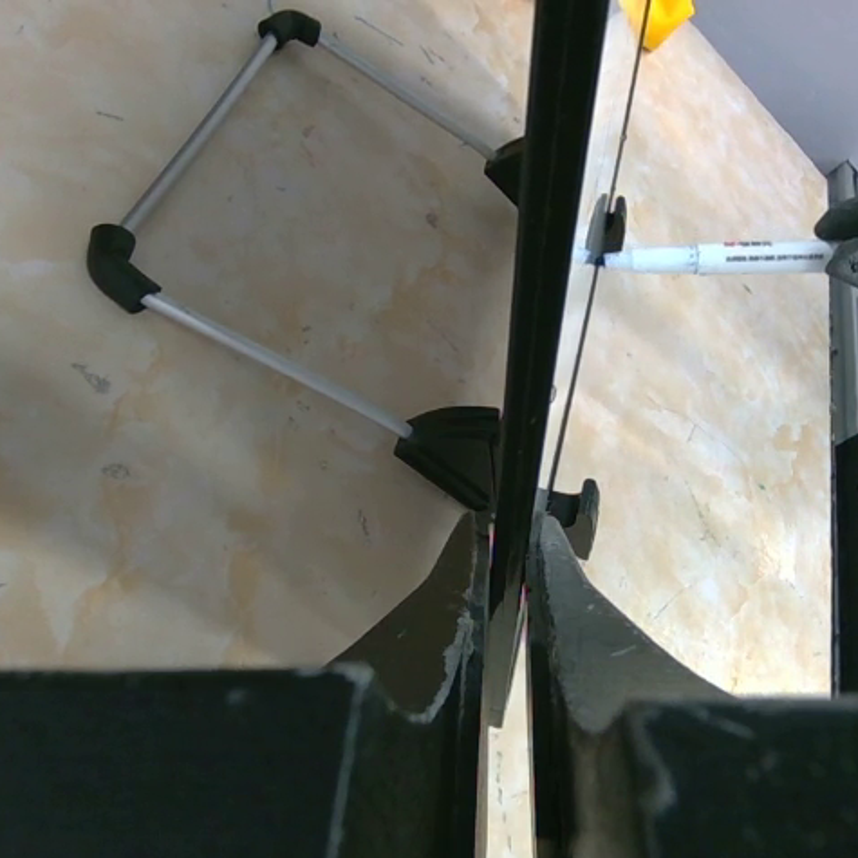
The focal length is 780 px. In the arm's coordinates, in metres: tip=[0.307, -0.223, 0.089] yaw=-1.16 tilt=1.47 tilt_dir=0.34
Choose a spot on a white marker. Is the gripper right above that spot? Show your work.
White marker: at (770, 257)
Spot straight below the gripper: (330, 648)
Error right in the picture ≈ 0.091 m
Error up in the picture ≈ 0.116 m
Picture right, in the arm's axes = (cos(yaw), sin(yaw)) = (cos(-1.16), sin(-1.16)) = (0.399, -0.917)
Picture up, in the arm's axes = (-sin(yaw), cos(yaw)) = (0.917, 0.399)
Move = error right × picture right + error up × picture up = 0.091 × (0.399, -0.917) + 0.116 × (0.917, 0.399) = (0.143, -0.037) m
Goal = tip + move = (0.307, -0.223) + (0.143, -0.037) = (0.450, -0.260) m
Length of the move = √(0.143² + (-0.037)²) = 0.148 m
Lined up (within 0.02 m)? 0.148 ≥ 0.02, so no
